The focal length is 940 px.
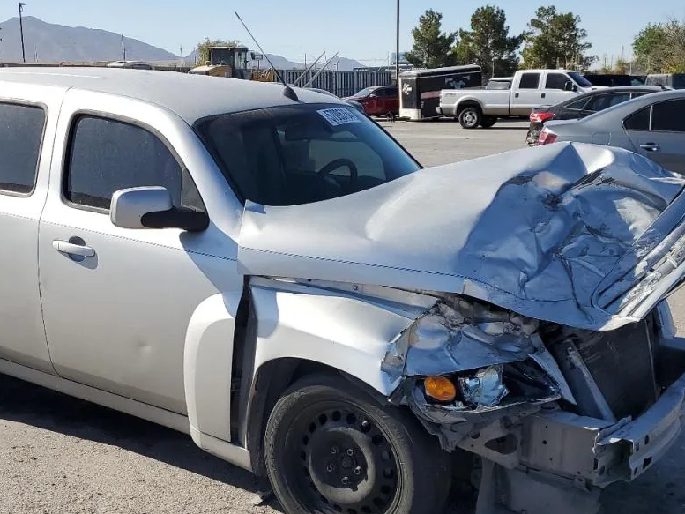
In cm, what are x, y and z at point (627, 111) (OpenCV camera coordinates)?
(348, -177, 1170)

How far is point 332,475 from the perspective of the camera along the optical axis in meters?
3.85

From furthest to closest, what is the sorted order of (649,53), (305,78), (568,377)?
(649,53) → (305,78) → (568,377)

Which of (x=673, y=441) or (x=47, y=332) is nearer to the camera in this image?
(x=673, y=441)

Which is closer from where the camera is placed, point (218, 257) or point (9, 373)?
point (218, 257)

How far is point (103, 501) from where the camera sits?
4356mm

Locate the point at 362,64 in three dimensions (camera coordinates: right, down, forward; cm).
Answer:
(125, -1197, 5950)

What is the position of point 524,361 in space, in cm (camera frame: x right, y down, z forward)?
(68, 39, 350)

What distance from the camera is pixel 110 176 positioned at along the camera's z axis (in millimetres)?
4563

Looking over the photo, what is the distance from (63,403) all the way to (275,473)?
89.8 inches

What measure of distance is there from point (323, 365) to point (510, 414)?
2.63ft

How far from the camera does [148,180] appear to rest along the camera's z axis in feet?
14.6

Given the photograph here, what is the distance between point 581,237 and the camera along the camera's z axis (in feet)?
12.8

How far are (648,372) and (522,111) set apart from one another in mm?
27989

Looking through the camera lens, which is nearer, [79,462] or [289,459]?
[289,459]

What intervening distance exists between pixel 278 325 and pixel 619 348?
142 cm

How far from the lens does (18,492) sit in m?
4.44

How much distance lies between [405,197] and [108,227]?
1.41m

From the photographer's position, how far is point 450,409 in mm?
3355

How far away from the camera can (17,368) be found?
5.08 metres

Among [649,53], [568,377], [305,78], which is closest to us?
[568,377]

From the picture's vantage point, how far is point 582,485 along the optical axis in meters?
3.43

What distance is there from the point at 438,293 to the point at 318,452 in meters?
0.87
